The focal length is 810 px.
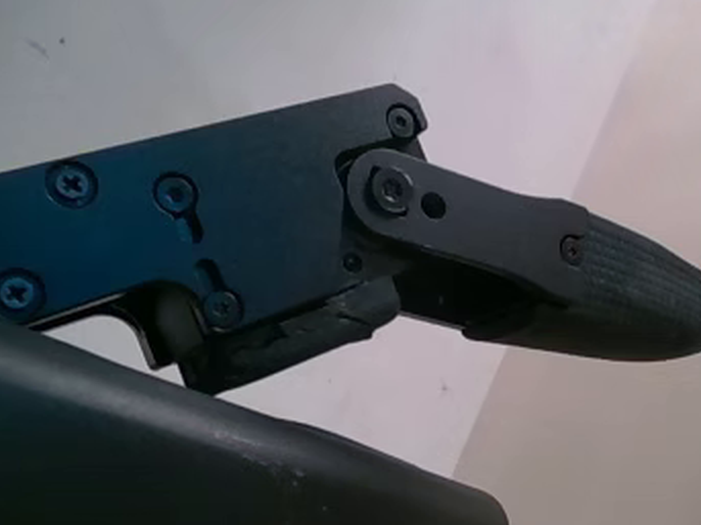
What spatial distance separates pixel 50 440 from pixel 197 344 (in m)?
0.03

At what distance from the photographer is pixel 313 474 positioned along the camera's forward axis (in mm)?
68

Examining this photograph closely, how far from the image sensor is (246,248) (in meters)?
0.08

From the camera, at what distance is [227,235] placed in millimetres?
81

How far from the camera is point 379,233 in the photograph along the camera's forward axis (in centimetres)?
8.6

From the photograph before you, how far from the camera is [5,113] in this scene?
0.765ft

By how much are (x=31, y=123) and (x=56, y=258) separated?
0.18 meters

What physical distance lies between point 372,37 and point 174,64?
102mm

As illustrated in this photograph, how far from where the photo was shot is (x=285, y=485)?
6.6 centimetres

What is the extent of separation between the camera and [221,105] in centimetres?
28.8

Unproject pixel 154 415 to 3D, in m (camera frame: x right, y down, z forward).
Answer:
(-0.014, 0.012, 0.062)

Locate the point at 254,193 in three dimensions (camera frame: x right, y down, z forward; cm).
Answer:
(-0.9, -0.7, 8.3)

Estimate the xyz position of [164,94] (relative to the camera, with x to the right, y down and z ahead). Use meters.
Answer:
(-0.059, -0.054, 0.270)

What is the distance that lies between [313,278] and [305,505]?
0.081 feet

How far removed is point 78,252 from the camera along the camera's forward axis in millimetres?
74

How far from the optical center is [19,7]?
231 millimetres
